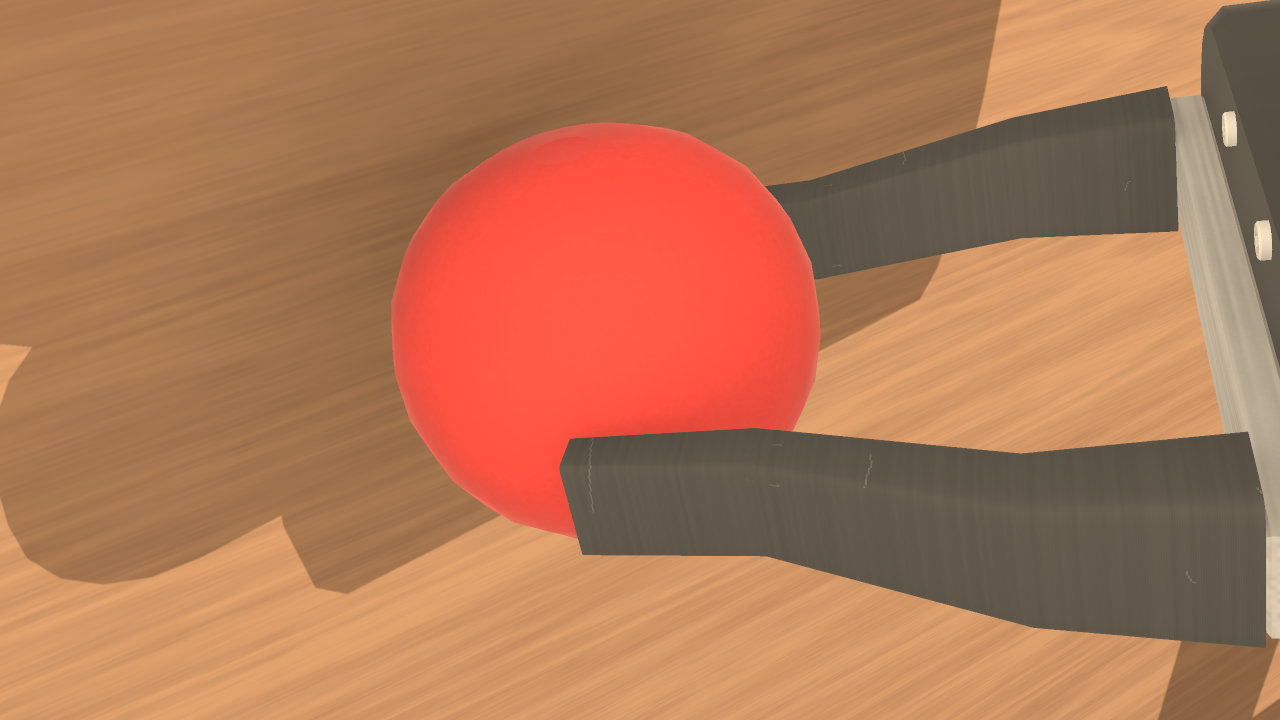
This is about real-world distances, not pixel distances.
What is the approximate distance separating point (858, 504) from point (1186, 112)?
0.112 m

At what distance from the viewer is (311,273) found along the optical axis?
25.3 cm

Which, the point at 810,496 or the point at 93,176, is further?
the point at 93,176

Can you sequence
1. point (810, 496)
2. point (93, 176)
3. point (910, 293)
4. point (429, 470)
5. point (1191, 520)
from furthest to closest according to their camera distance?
point (910, 293)
point (429, 470)
point (93, 176)
point (810, 496)
point (1191, 520)

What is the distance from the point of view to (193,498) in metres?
0.260

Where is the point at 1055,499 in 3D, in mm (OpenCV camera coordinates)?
(47, 16, 178)

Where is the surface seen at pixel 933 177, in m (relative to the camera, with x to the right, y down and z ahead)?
(0.048, -0.030, 0.261)

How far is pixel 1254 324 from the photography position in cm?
20.4

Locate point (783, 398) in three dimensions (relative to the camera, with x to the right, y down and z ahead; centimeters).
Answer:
(2.0, 0.5, 22.5)

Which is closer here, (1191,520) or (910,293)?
(1191,520)

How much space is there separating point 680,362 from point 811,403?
0.470ft

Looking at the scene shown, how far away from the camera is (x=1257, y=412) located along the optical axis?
7.40 inches

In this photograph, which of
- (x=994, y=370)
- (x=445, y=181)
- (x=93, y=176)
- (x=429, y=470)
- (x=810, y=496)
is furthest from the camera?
(x=994, y=370)

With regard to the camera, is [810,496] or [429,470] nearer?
[810,496]

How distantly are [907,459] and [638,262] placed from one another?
4.6 centimetres

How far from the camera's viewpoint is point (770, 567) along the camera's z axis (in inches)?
14.68

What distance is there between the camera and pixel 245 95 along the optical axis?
0.757 ft

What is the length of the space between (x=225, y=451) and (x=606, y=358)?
82 mm

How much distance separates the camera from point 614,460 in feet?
0.676

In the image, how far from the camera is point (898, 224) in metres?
0.265

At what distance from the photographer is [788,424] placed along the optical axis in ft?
0.756

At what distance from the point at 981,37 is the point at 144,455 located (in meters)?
0.185

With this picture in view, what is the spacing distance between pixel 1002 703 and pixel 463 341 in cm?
32.0
